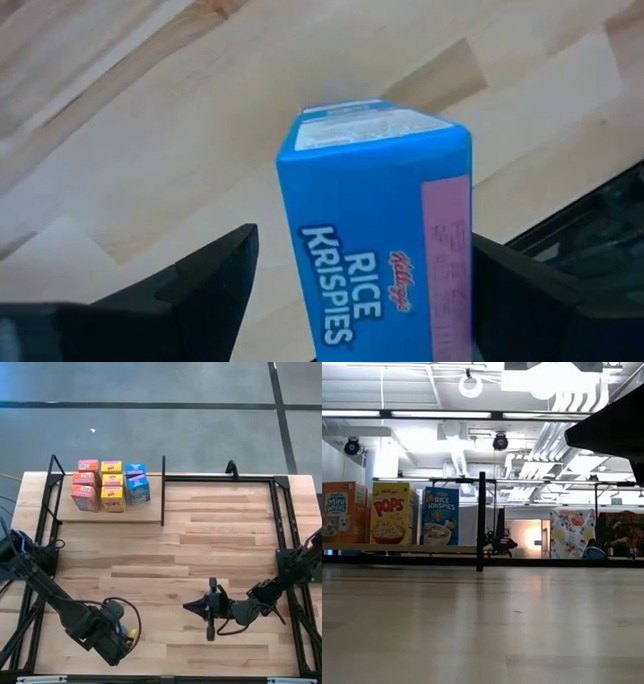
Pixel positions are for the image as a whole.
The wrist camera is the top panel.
<question>The upright blue cereal box at (378,217) is the target. How far do I shift sideways and vertically to align?
(A) 0.003 metres right / 0.022 metres up
(B) 0.003 metres right / 0.022 metres down</question>
<answer>(A)</answer>
